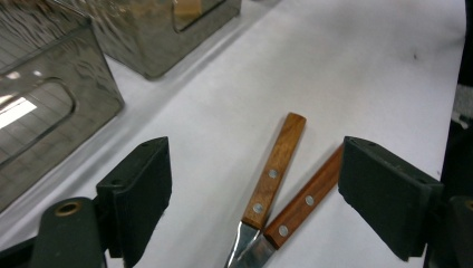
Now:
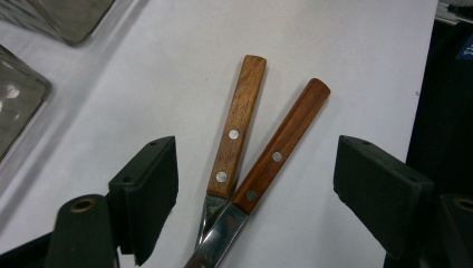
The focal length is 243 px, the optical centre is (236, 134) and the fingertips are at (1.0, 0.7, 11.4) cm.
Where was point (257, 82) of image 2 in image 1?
[297, 134]
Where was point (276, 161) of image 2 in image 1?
[308, 204]
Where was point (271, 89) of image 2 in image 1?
[307, 144]
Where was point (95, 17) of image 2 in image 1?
[171, 62]
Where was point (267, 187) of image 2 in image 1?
[297, 226]
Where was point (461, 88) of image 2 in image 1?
out of view
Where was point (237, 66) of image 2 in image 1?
[279, 120]
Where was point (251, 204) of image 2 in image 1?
[282, 239]
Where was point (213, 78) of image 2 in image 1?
[258, 126]
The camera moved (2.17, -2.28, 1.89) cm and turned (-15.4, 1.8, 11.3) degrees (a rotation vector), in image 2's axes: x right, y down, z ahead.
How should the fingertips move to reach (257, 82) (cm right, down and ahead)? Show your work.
In image 1: (297, 134)
Lens distortion: small
With the camera's turn undone = (297, 134) rotated by (15.4, -1.8, -11.3) degrees = (284, 56)
Disparity in x = 284 - 257 = 27 px
Pixels from centre = 284 - 236 = 48 px
Depth = (focal length * move right - pixels from centre * move ahead) / disparity = (243 * 2.17 - 48 * 1.89) / 27 = (527.31 - 90.72) / 27 = 436.59 / 27 = 16.2 cm
Right of the camera = (x - centre x) * depth / focal length = (257 - 236) * 16.2 / 243 = 1.4 cm
Down from the camera = (y - centre y) * depth / focal length = (82 - 134) * 16.2 / 243 = -3.5 cm
Offset = (right, down, depth) - fingertips = (1.4, -3.5, 16.2) - (1.0, 0.7, 11.4) = (0.4, -4.2, 4.8) cm
Between the fingers? no
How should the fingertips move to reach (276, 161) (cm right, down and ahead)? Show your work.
In image 1: (308, 204)
Lens distortion: small
With the camera's turn undone = (308, 204) rotated by (15.4, -1.8, -11.3) degrees = (303, 123)
Disparity in y = 123 - 161 = -38 px
Pixels from centre = 123 - 134 = -11 px
Depth = (focal length * move down - pixels from centre * move ahead) / disparity = (243 * (-2.28) - (-11) * 1.89) / (-38) = (-554.04 - (-20.79)) / (-38) = -533.25 / (-38) = 14.0 cm
Right of the camera = (x - centre x) * depth / focal length = (276 - 236) * 14.0 / 243 = 2.3 cm
Down from the camera = (y - centre y) * depth / focal length = (161 - 134) * 14.0 / 243 = 1.6 cm
Offset = (right, down, depth) - fingertips = (2.3, 1.6, 14.0) - (1.0, 0.7, 11.4) = (1.3, 0.9, 2.6) cm
Between the fingers? no
